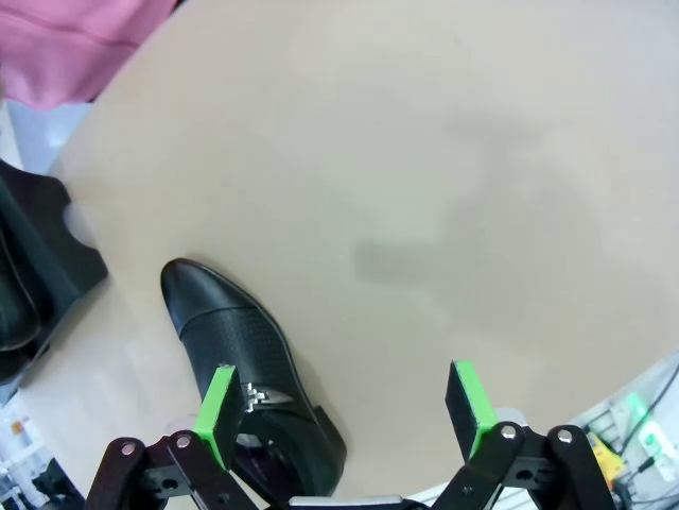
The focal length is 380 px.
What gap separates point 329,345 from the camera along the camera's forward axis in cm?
35.9

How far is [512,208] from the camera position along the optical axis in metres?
0.299

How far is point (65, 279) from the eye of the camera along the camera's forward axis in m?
0.356

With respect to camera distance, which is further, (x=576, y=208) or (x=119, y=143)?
(x=119, y=143)

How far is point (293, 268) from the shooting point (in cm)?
35.5

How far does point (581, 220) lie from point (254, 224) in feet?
0.979

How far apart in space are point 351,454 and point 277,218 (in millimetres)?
254

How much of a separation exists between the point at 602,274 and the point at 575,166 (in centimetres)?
9.8

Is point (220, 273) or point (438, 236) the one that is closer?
point (438, 236)

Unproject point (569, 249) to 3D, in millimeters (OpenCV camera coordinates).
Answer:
(197, -12, 291)

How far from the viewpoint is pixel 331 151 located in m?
0.329

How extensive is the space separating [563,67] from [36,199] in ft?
1.900

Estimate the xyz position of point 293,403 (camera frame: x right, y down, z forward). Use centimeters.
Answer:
(-4.1, 12.2, 32.0)

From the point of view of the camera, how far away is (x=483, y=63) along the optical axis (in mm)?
284

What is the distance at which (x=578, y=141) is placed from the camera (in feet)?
0.900

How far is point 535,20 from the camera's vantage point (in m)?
0.263

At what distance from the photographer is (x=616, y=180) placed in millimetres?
270

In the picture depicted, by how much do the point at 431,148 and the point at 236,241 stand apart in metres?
0.202

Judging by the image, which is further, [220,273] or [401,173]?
[220,273]

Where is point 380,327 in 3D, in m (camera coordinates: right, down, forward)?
(0.036, 0.058, 0.344)

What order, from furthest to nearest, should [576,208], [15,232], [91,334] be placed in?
[91,334]
[15,232]
[576,208]

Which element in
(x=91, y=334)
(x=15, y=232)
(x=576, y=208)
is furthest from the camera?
(x=91, y=334)

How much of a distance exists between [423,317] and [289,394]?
0.137 meters
